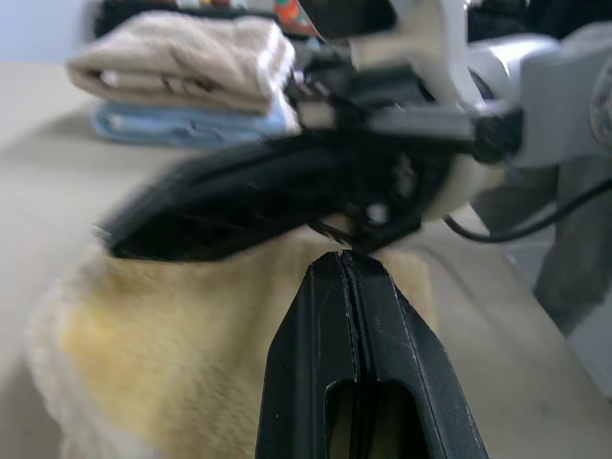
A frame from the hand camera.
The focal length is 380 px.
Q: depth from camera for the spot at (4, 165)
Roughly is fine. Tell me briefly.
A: Close to 27 cm.
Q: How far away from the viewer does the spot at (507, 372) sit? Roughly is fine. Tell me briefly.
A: Close to 16 cm.
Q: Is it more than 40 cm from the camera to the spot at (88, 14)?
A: yes
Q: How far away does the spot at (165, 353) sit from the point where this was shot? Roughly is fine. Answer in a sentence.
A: I'd say 12 cm.
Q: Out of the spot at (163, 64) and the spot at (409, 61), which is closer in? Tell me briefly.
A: The spot at (409, 61), I think.
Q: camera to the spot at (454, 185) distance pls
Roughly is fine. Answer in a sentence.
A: I'd say 13 cm.
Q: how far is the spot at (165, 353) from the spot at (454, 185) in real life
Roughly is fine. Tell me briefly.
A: roughly 11 cm
